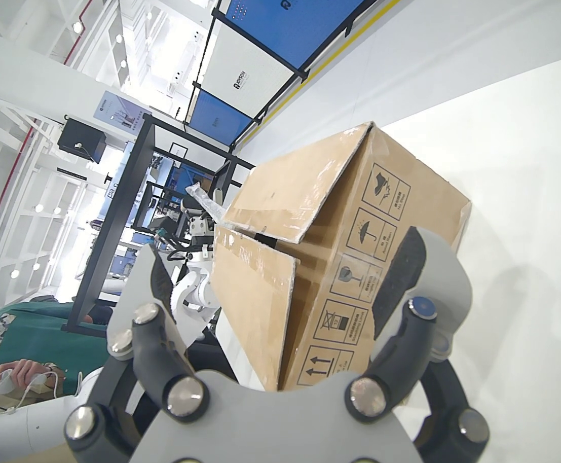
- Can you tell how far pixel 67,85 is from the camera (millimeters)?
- 2733 mm
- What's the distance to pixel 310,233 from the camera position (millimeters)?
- 227 mm
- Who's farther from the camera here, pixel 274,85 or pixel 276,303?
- pixel 274,85
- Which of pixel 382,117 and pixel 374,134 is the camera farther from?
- pixel 382,117
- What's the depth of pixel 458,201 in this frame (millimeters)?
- 248 mm
